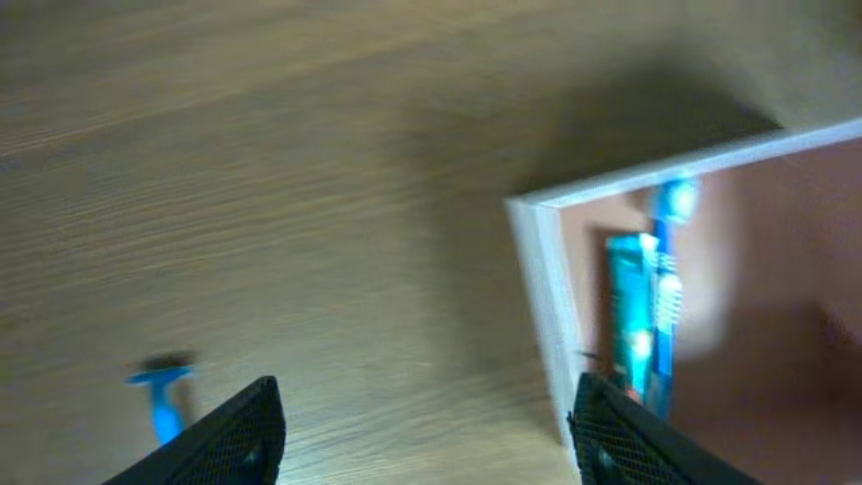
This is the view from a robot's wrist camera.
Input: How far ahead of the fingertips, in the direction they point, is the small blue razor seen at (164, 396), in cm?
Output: 16.1
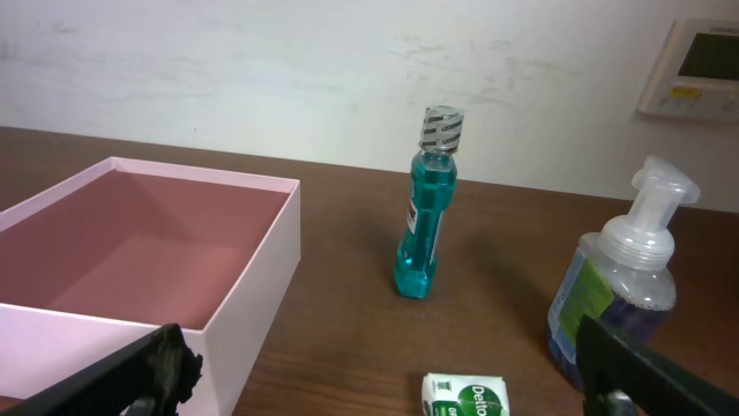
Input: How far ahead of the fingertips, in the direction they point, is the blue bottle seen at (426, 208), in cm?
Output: 21.4
